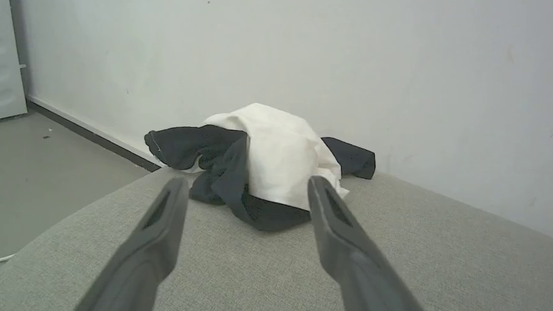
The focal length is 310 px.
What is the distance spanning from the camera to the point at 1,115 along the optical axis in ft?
3.711

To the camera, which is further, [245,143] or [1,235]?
[1,235]

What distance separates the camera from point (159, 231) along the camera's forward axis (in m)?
0.077

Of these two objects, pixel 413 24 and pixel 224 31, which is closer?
pixel 413 24

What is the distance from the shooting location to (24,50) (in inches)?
44.54

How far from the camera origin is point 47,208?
2.654 feet

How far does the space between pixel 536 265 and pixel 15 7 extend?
5.288ft

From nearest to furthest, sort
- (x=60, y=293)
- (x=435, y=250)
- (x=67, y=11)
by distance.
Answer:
(x=60, y=293), (x=435, y=250), (x=67, y=11)

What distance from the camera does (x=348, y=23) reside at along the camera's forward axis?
0.608 metres

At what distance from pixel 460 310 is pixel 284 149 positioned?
0.213 metres

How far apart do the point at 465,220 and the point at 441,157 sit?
24.0 cm

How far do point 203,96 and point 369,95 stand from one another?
1.443 ft

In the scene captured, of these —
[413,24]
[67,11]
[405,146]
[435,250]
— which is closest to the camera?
[435,250]

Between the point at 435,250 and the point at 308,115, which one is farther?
the point at 308,115

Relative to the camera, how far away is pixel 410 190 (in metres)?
0.469

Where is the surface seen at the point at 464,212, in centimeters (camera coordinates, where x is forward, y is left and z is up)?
(43.6, -25.6, -7.7)

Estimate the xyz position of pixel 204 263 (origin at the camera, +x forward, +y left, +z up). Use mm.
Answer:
(290, 68, -102)

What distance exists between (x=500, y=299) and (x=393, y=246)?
0.100m

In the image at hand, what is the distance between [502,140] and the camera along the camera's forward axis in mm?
568

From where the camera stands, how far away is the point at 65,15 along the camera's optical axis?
0.960m

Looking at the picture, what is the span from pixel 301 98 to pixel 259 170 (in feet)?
1.383

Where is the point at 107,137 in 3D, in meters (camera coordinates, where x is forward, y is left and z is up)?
(1.095, 0.622, 0.067)

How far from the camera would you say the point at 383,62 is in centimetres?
60.8
